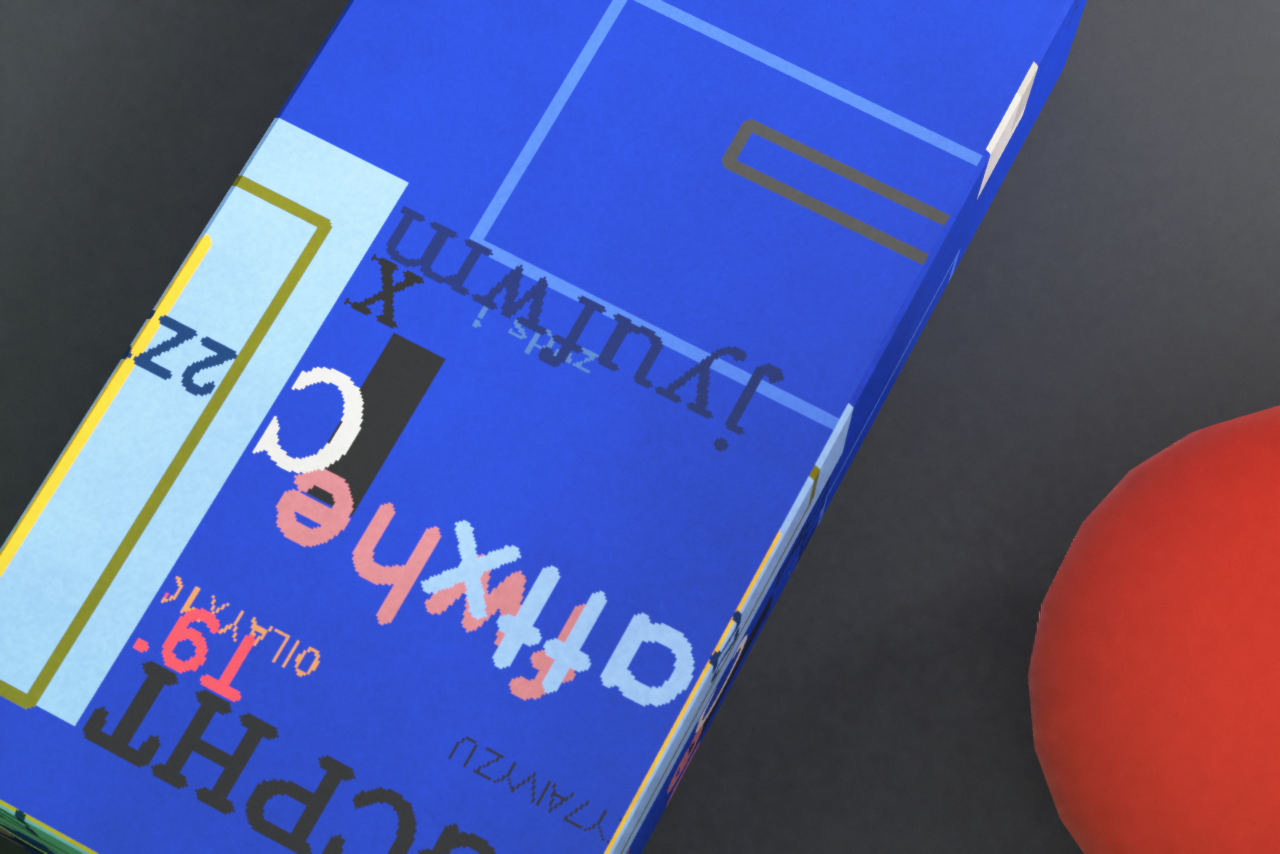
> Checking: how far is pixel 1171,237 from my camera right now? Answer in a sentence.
It's roughly 423 mm from the lens.
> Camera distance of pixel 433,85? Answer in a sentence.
It's 384 mm away.
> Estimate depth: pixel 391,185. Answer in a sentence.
It's about 379 mm away.
